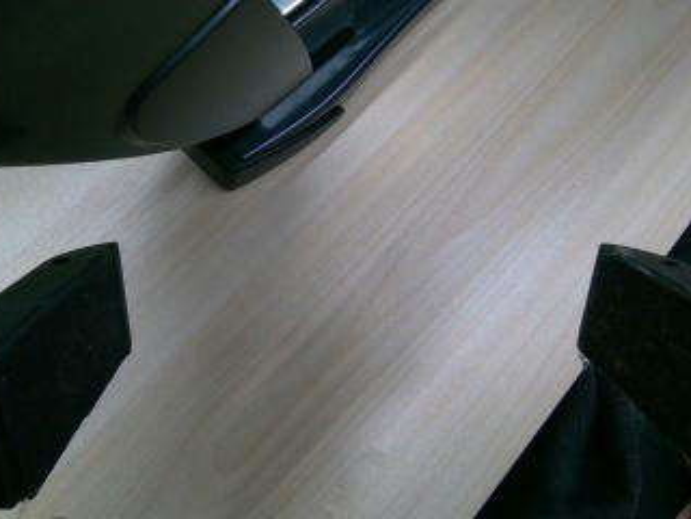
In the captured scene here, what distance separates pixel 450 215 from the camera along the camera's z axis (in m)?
0.173

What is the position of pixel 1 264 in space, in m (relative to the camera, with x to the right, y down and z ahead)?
(-0.109, 0.002, 0.141)

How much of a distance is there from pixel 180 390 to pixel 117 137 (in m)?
0.087

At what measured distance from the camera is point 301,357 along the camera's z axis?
154 mm

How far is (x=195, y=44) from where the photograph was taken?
80 millimetres

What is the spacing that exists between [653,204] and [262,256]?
0.154m

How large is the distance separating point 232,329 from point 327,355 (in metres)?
0.032

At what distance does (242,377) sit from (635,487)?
139 mm

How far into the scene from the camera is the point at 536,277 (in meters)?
0.175

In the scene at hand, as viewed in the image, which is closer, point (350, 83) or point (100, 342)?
point (100, 342)

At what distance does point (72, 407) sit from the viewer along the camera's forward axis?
0.074 metres

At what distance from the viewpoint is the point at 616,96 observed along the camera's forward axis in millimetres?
196

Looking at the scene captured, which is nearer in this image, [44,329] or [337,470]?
[44,329]

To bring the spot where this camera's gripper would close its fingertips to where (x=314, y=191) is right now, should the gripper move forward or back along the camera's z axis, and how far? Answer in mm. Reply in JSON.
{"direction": "forward", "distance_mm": 53}

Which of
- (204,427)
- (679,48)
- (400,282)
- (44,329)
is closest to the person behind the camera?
(44,329)

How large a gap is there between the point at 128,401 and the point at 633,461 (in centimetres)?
17.1

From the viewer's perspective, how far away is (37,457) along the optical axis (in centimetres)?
6.4

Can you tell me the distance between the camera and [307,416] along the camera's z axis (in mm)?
151

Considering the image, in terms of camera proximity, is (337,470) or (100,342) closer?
(100,342)

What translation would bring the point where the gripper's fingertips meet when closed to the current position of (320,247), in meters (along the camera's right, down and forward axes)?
(-0.013, -0.006, 0.050)

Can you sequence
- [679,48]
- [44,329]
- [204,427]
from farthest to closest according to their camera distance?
[679,48], [204,427], [44,329]

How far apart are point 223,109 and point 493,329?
0.382ft

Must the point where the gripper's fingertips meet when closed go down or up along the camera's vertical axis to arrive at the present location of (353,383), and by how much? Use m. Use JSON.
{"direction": "down", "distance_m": 0.039}

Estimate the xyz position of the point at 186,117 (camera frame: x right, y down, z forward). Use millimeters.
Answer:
(-34, -30, 98)

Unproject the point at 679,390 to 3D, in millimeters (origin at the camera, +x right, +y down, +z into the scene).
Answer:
(52, 20, 75)

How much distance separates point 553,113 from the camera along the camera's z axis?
0.619 ft

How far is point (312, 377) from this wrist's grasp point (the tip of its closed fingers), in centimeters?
5.7
